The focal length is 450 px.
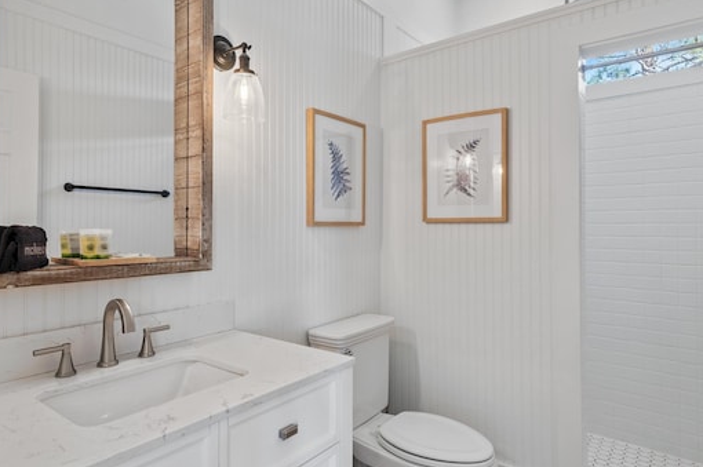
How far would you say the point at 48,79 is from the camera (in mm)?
1117

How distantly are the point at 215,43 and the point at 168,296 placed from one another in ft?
2.78

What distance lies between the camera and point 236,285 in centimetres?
160

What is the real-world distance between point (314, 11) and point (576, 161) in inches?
49.6

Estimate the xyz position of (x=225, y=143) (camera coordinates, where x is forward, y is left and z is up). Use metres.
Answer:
(1.54, 0.44, 0.31)

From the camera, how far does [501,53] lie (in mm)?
1969

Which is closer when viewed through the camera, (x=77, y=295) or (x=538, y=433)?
(x=77, y=295)

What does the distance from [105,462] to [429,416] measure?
1466 millimetres

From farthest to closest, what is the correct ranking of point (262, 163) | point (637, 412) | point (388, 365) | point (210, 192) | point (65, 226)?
point (637, 412) → point (388, 365) → point (262, 163) → point (210, 192) → point (65, 226)

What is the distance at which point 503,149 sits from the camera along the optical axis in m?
1.97

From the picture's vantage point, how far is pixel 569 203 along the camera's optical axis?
5.95ft

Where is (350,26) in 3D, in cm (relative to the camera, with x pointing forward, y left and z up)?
(213, 0, 100)

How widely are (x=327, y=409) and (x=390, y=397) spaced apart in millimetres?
1236

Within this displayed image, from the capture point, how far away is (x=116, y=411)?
1120mm

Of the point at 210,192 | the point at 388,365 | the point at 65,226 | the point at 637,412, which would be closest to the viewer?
the point at 65,226

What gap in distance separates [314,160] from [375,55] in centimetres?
79

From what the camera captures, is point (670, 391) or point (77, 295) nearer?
point (77, 295)

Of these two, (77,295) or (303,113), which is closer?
(77,295)

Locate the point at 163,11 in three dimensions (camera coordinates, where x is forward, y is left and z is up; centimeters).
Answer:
(138, 59, 70)

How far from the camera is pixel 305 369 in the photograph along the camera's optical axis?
1.15 metres

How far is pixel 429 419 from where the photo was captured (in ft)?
6.28

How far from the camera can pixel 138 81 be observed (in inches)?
52.1

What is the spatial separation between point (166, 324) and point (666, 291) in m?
2.50
